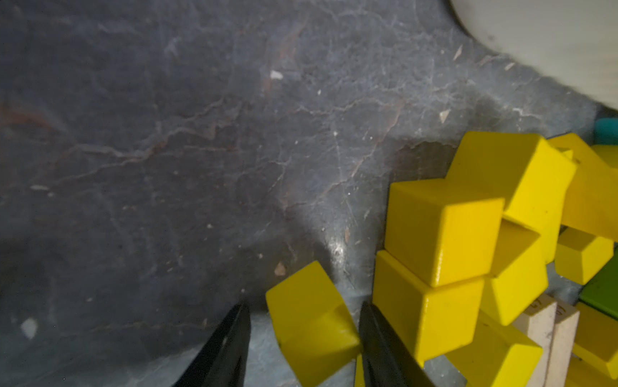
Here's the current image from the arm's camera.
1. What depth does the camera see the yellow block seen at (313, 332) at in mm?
80
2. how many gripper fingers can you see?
two
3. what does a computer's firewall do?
blocks unwanted network traffic
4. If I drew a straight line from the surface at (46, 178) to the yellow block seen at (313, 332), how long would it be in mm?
89
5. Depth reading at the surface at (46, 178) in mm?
64
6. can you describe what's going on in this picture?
a dark gripper is reaching in from the bottom edge, with a yellow block at its fingertips. more yellow blocks are piled up on the right, with a few bits of other colours among them. they're all on a dark grey, stone-looking surface with pale veins, and part of something pale and rounded shows in the top corner.
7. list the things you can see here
yellow blocks, gripper fingers, a pale rounded object, a bit of something green, a bit of something teal, light wooden-looking pieces, a dark veined surface
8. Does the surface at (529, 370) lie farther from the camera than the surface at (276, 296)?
yes
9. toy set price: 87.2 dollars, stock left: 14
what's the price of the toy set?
87.2 dollars
